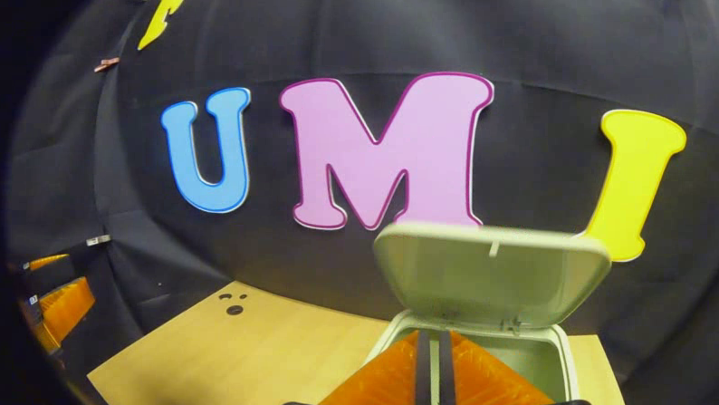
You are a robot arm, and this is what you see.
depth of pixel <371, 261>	0.556 m.
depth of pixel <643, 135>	0.270 m.
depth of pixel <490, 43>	0.335 m.
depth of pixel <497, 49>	0.334 m.
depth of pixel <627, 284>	0.363 m.
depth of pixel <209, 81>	0.524 m.
